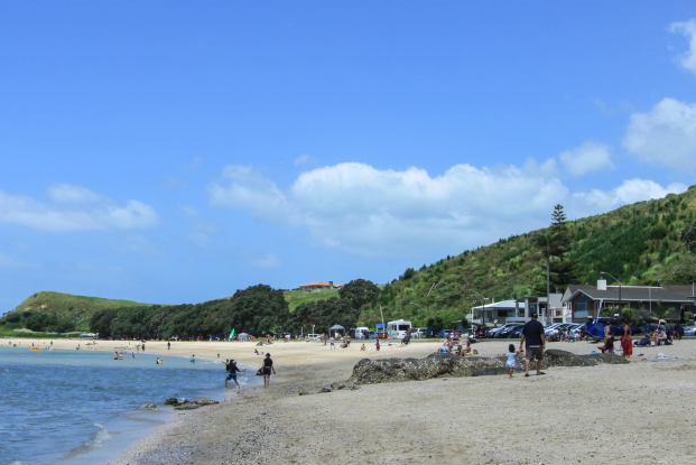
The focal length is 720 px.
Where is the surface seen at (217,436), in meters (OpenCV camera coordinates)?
(-3.50, 5.45, 19.35)

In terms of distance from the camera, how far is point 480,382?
22821mm

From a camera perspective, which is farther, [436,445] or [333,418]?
[333,418]

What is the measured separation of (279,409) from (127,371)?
42535mm

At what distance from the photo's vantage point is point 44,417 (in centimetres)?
2727

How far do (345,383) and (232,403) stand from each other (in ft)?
15.3

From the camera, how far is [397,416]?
17677mm

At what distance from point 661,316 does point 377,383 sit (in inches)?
2040

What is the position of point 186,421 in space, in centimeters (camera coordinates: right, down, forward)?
(-541, 631, 2402)

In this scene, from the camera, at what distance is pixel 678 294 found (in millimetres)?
79659

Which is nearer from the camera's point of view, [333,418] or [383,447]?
[383,447]

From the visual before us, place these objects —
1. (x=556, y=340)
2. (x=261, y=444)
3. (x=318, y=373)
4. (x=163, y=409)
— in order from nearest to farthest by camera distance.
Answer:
1. (x=261, y=444)
2. (x=163, y=409)
3. (x=318, y=373)
4. (x=556, y=340)

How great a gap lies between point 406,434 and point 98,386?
34.2 meters

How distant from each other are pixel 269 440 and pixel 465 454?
6193 millimetres

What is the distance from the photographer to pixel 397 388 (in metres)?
24.6

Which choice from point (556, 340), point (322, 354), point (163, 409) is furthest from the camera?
point (322, 354)

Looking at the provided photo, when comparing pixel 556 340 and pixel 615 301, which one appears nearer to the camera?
pixel 556 340

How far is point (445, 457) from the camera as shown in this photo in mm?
12106

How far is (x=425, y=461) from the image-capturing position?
12016 mm

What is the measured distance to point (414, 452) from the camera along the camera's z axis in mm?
12851

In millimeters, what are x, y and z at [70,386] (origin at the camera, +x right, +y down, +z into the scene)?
(-17310, 9570, 44148)

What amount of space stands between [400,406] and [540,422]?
5.83m

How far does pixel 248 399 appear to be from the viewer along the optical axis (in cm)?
2995
